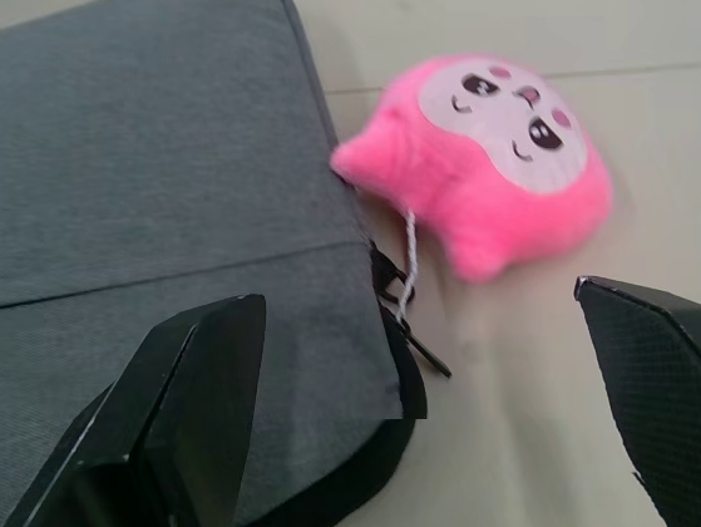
Q: Point (68, 372) closer than point (257, 330)?
A: No.
Q: From where this photo was taken, how far away is point (291, 138)?
A: 17.4 cm.
Q: Camera-to-point (434, 156) range?
A: 17.1 cm.
